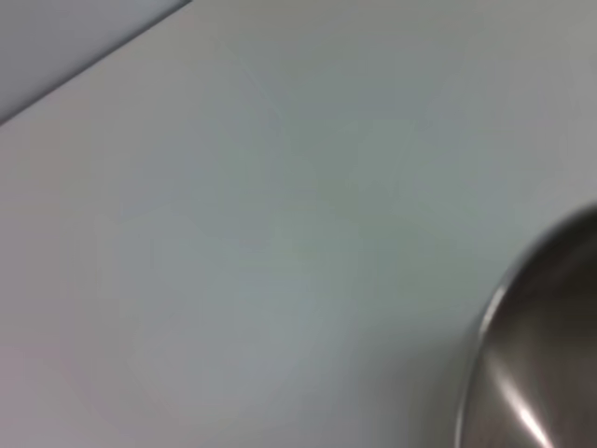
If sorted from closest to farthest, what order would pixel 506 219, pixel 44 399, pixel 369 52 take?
pixel 44 399, pixel 506 219, pixel 369 52

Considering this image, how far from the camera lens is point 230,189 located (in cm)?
32.4

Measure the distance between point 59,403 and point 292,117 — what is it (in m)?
0.200

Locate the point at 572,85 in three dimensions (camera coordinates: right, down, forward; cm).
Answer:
(17.5, -8.8, 35.9)

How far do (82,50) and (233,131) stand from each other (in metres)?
0.104

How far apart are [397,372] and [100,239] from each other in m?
0.172

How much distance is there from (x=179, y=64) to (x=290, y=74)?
0.229ft

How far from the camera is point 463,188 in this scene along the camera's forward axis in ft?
1.071

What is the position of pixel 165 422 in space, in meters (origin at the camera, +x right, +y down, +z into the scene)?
(-0.060, 0.094, 0.273)

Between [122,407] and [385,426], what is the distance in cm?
12.7

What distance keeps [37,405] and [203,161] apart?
0.153 metres

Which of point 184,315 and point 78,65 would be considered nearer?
point 184,315

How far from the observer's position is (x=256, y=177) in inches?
12.85

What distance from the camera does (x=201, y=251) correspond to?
30.8 centimetres

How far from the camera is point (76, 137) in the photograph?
336 millimetres

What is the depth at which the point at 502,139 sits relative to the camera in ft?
1.118

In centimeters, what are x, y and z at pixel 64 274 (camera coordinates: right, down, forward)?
(-12.0, 2.6, 30.3)

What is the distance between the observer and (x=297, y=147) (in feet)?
1.099

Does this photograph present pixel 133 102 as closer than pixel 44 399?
No

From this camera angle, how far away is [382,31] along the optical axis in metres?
0.373

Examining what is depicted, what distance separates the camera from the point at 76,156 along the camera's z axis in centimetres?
33.1

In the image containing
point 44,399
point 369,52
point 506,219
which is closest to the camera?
point 44,399

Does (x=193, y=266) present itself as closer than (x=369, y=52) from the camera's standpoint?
Yes
